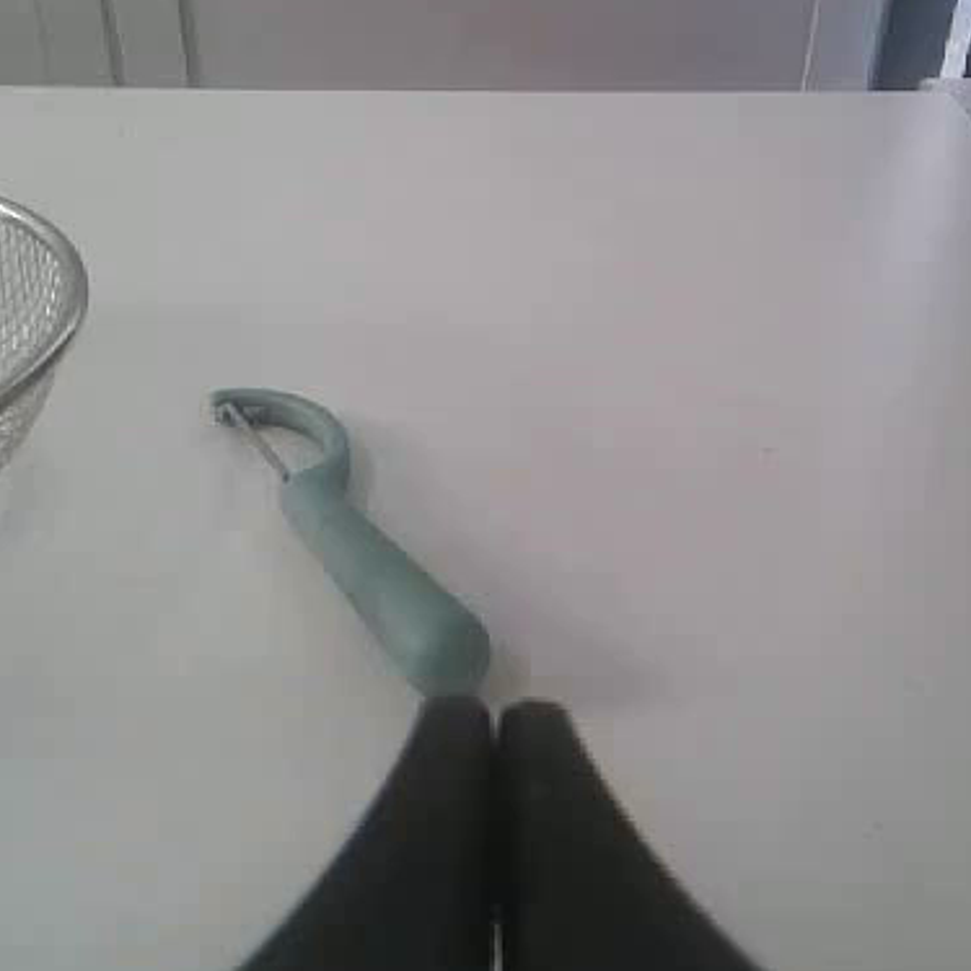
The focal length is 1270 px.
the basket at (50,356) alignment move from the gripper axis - 4.6 inches left, then 1.0 inches down.
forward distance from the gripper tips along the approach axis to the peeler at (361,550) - 9.1 inches.
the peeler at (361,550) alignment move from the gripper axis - 1.3 inches left, then 3.2 inches down.
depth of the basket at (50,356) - 13.7 inches.
